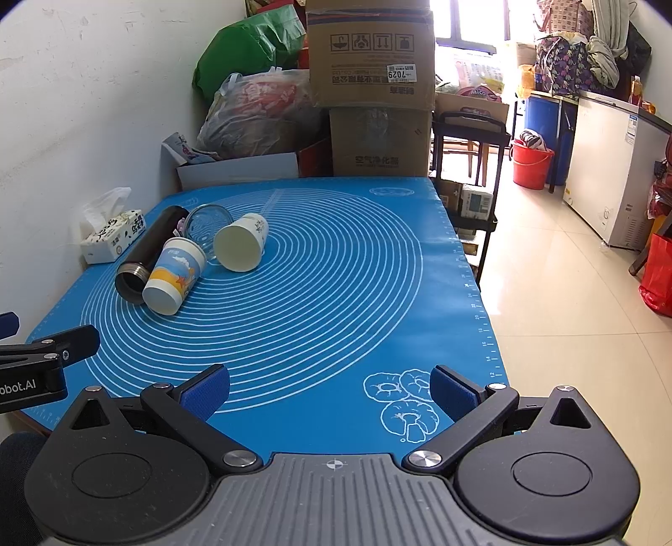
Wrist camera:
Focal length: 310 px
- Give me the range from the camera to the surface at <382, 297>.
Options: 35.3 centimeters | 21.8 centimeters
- 35.3 centimeters
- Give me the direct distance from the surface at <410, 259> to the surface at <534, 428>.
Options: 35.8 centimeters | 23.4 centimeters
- 35.8 centimeters
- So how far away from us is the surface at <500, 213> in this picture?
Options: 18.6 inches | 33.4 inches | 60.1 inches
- 60.1 inches
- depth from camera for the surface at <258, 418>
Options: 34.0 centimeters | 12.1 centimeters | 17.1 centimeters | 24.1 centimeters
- 24.1 centimeters
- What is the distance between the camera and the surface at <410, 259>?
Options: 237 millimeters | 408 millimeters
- 408 millimeters
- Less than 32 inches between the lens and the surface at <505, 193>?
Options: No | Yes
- No
